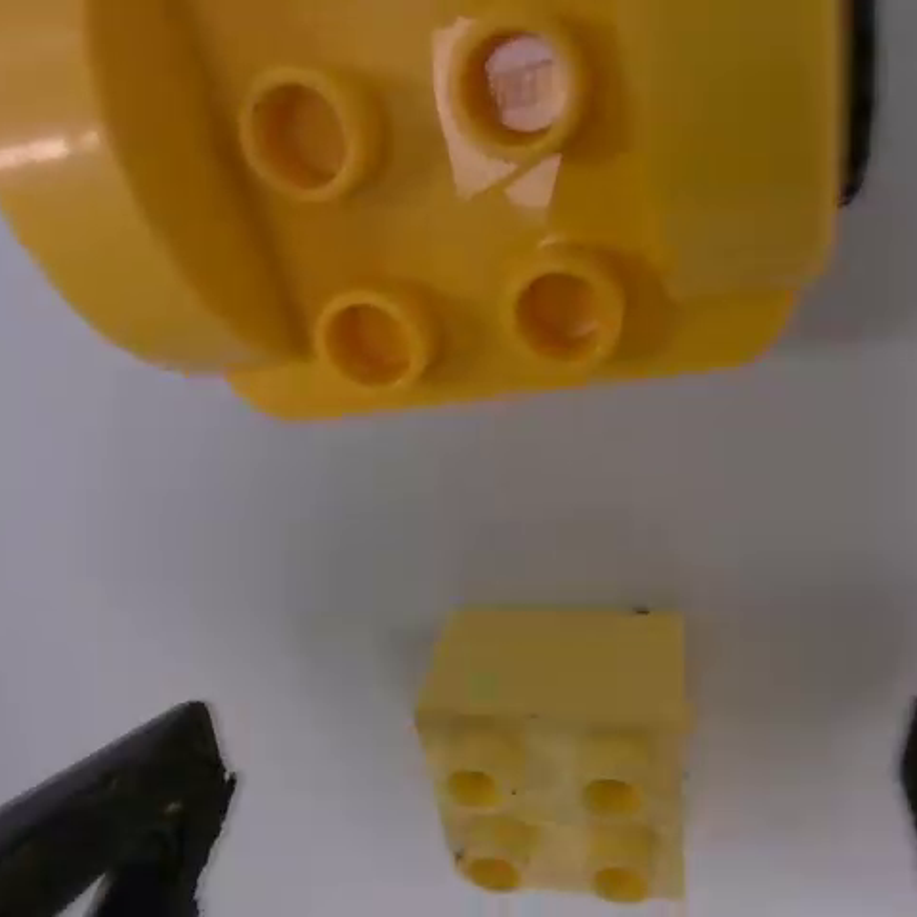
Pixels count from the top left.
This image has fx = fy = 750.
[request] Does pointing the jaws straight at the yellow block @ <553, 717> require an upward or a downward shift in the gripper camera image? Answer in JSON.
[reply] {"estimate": "up"}
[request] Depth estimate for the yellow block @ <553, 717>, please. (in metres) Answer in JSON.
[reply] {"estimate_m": 0.084}
